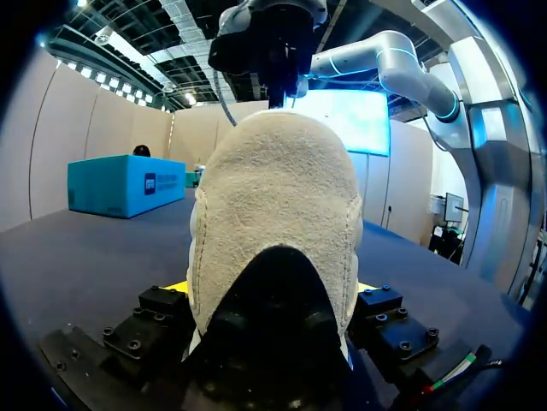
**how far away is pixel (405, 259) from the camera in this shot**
8.9 inches.

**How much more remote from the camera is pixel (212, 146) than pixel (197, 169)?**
19.3 inches.

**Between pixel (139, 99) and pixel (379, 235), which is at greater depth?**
Pixel (139, 99).

